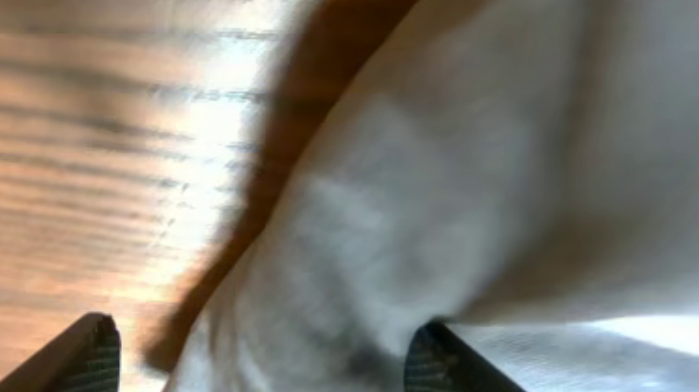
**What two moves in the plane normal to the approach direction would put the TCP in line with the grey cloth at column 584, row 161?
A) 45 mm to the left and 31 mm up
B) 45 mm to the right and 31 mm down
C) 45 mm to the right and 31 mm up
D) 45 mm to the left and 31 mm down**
C

